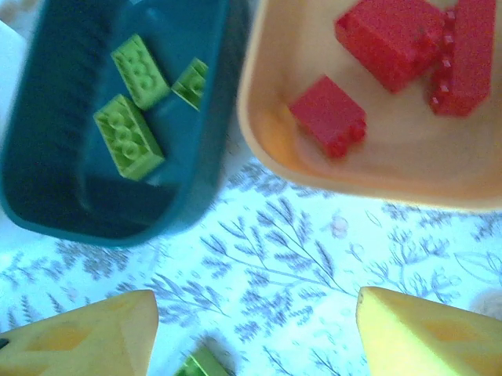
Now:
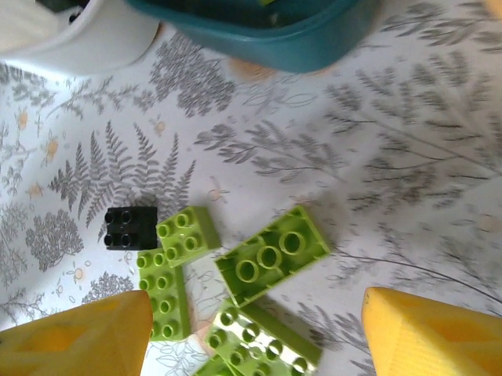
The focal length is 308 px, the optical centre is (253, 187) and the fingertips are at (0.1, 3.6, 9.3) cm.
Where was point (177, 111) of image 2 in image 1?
[85, 276]
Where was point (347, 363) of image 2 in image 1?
out of view
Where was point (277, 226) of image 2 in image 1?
[184, 370]
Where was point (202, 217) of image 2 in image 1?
out of view
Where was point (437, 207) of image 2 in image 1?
[299, 325]
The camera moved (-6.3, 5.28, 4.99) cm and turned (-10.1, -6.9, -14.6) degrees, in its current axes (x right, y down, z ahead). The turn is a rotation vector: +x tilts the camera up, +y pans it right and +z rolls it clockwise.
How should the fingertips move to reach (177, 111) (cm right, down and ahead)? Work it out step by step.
Match in image 1: (85, 276)
Lens distortion: small
With the camera's turn undone = (85, 276) rotated by (10.1, 6.9, 14.6) degrees = (124, 180)
Shift in y = 180 - 111 = 69 px
Pixels from centre = 180 - 187 = -7 px
Depth = (focal length * move down - pixels from centre * move ahead) / shift = (308 * 5.28 - (-7) * 4.99) / 69 = (1626.24 - (-34.93)) / 69 = 1661.17 / 69 = 24.1 cm
Right of the camera = (x - centre x) * depth / focal length = (177 - 253) * 24.1 / 308 = -5.9 cm
Down from the camera = (y - centre y) * depth / focal length = (111 - 187) * 24.1 / 308 = -5.9 cm
From the fingertips = (right, down, depth) - fingertips = (-5.9, -5.9, 24.1) - (0.1, 3.6, 9.3) = (-6.0, -9.5, 14.8) cm
If I closed now, would that point be between the fingertips? no
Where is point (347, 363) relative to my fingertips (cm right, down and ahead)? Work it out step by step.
Match in image 1: out of view, so can't triangulate
Estimated depth ~ 17.4 cm
Right of the camera ~ 5.4 cm
Down from the camera ~ 10.1 cm
From the fingertips = (right, down, depth) - fingertips = (5.4, 10.1, 17.4) - (0.1, 3.6, 9.3) = (5.3, 6.5, 8.1) cm
If I closed now, would that point be between the fingertips? no
